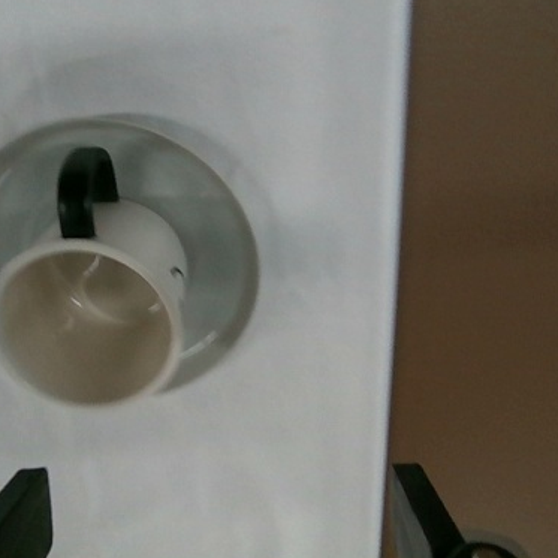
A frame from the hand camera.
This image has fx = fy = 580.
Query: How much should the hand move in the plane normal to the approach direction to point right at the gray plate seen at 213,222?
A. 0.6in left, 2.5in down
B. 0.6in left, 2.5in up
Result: B
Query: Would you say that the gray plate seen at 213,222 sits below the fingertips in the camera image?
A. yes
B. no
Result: B
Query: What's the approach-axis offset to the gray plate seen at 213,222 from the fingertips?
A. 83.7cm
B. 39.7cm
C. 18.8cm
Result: C
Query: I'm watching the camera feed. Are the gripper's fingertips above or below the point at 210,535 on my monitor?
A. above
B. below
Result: A
